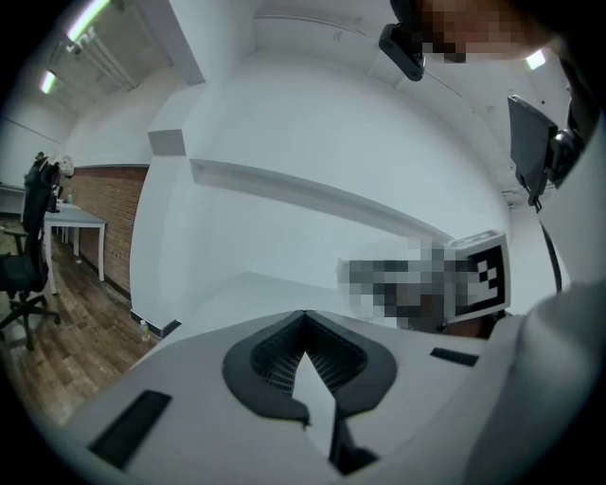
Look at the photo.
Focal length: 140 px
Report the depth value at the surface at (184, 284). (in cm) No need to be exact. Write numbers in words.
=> one hundred centimetres
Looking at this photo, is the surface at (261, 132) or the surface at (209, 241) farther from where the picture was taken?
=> the surface at (209, 241)
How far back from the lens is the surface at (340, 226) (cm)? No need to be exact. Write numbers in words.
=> one hundred thirteen centimetres
